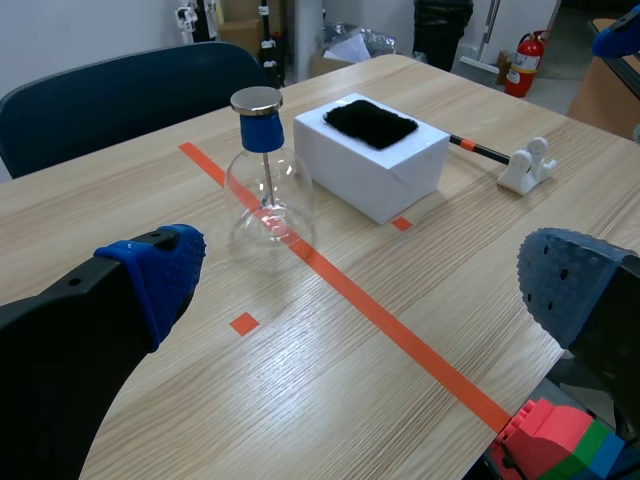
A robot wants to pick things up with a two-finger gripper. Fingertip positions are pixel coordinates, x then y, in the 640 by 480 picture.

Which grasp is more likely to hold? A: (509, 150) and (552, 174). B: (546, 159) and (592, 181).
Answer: A

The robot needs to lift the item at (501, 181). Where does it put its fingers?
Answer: [[500, 160], [537, 187]]

